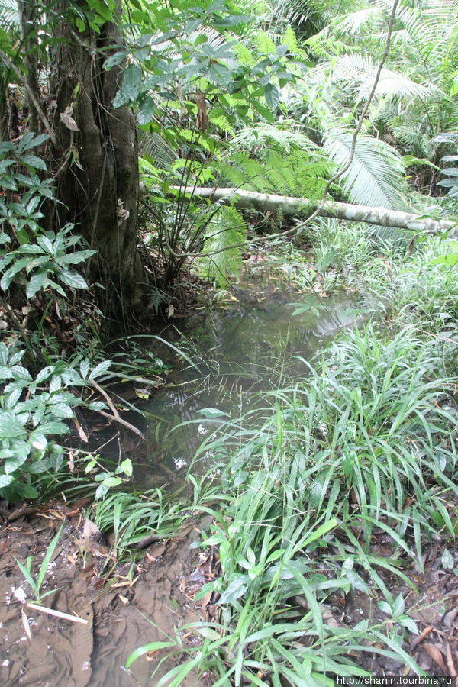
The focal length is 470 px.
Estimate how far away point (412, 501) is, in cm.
148.3
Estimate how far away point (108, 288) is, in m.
2.226
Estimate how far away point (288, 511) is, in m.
1.368
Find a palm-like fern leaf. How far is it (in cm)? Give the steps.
Position in the image: (388, 81)
Edge pixels: (333, 67), (444, 96)
Size in pixels = sqrt((444 - 333)**2 + (96 - 67)**2) = 115 px
Real size ~ 108.6 cm
Distance from the camera = focal length * real size / size in pixels = 470 * 108.6 / 115 = 443.8 cm
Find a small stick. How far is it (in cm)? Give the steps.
Position in the image: (57, 614)
Edge pixels: (25, 604), (88, 622)
Size in pixels = sqrt((88 - 25)**2 + (622 - 604)**2) = 66 px
Real size ~ 17.7 cm
Distance from the camera = focal length * real size / size in pixels = 470 * 17.7 / 66 = 126.0 cm
